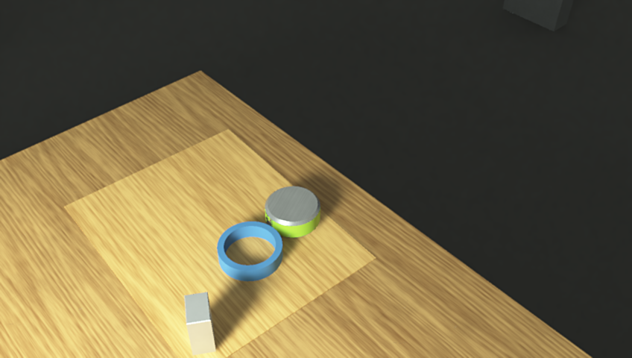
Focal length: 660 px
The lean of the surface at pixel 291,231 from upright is 0 degrees.
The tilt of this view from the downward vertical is 47 degrees.
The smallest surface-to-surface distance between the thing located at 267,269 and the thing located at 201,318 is 79mm.
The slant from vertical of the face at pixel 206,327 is 0 degrees.
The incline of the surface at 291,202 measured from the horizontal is 0 degrees.
